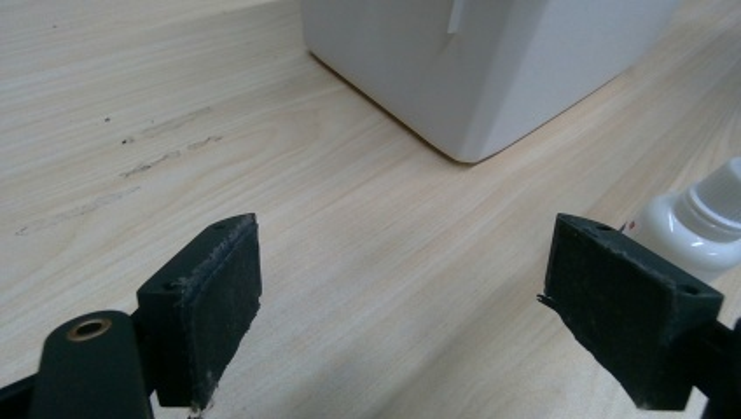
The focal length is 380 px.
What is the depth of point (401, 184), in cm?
19.5
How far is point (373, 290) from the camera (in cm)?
15.6
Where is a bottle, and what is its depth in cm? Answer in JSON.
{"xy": [699, 217], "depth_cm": 11.4}
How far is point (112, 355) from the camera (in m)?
0.055
